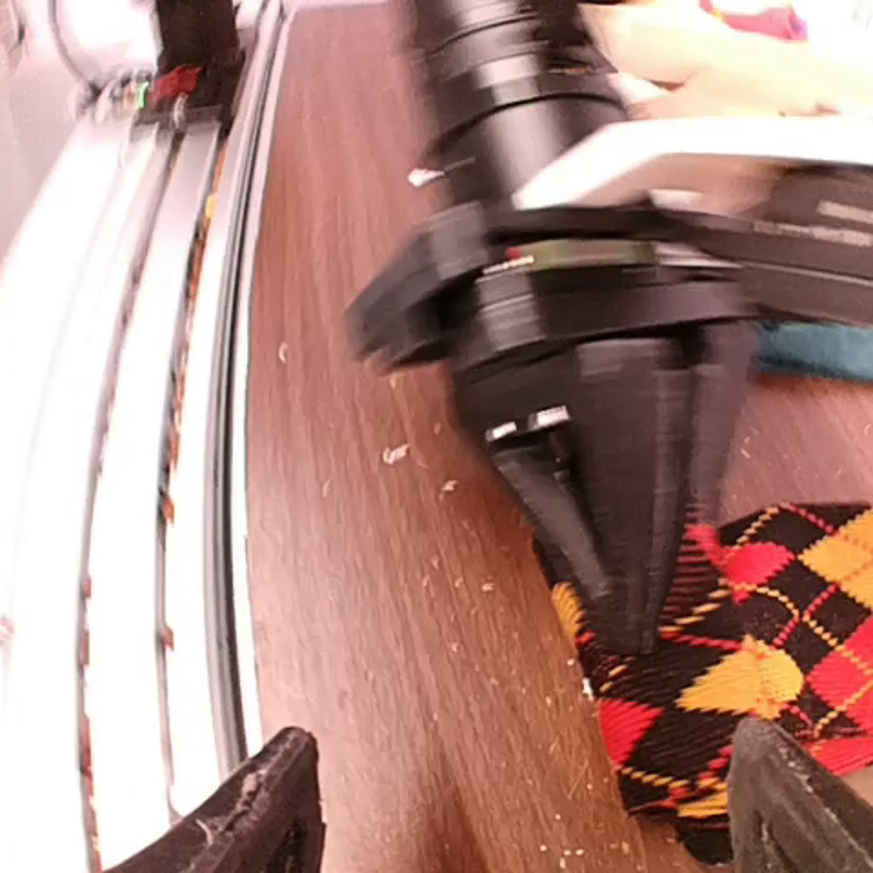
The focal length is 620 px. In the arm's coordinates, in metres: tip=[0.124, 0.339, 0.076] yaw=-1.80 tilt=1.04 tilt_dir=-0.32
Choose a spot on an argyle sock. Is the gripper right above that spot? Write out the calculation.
Argyle sock: at (842, 622)
Going straight down, the gripper lands at: (491, 785)
Offset right in the image ≈ 0.108 m
Offset up in the image ≈ 0.040 m
Image right, in the arm's axes = (cos(yaw), sin(yaw)) = (cos(-1.80), sin(-1.80)) = (-0.227, -0.974)
Image up, in the arm's axes = (-sin(yaw), cos(yaw)) = (0.974, -0.227)
Move = offset right × image right + offset up × image up = 0.108 × (-0.227, -0.974) + 0.040 × (0.974, -0.227) = (0.014, -0.114) m
New position = tip + move = (0.124, 0.339) + (0.014, -0.114) = (0.138, 0.225) m
Length of the move = √(0.014² + (-0.114)²) = 0.115 m
Lined up (within 0.02 m)? 0.115 ≥ 0.02, so no
